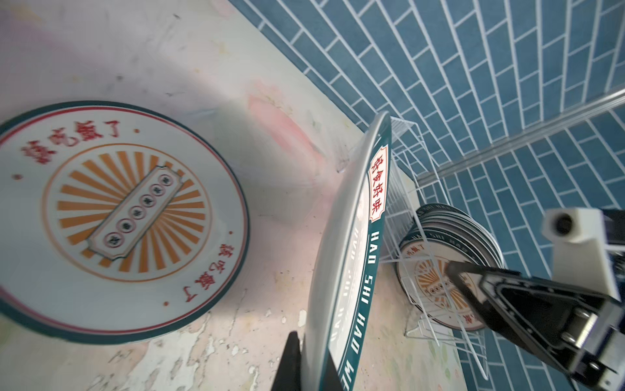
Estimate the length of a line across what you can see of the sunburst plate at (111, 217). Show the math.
True size ≈ 18.8 cm
Edge pixels: (124, 104), (124, 341)
Apparent size = 341 − 104 = 237 px
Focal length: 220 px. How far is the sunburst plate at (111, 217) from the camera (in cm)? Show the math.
Distance from the camera = focal length × true size / apparent size = 220 × 18.8 / 237 = 17.5 cm
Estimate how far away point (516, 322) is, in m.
0.185
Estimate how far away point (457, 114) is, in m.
0.635
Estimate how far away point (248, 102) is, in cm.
32.5
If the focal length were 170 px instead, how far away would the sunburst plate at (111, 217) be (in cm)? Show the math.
Distance from the camera = focal length × true size / apparent size = 170 × 18.8 / 237 = 13.5 cm
